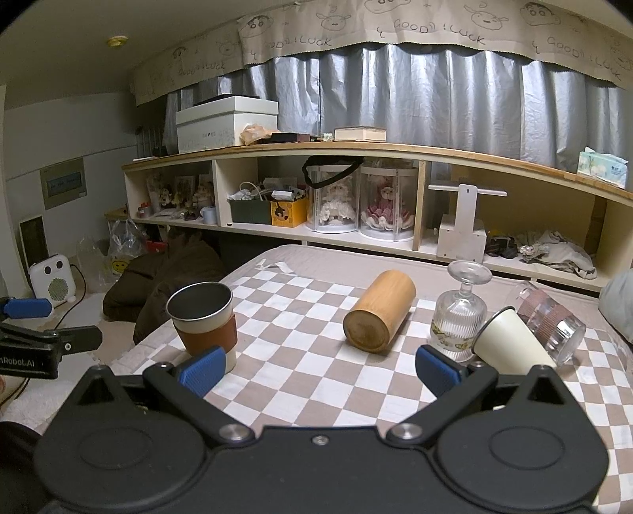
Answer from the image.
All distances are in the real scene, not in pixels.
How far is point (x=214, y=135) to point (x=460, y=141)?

84.6 centimetres.

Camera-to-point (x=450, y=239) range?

70.6 centimetres.

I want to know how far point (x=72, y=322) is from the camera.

85.2 centimetres.

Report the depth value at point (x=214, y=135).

87.5 centimetres.

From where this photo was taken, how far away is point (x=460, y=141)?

86.8 centimetres.

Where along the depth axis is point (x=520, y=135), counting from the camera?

75.1 centimetres.

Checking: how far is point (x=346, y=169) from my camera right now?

84.4 centimetres.

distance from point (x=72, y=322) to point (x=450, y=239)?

137.6 centimetres.

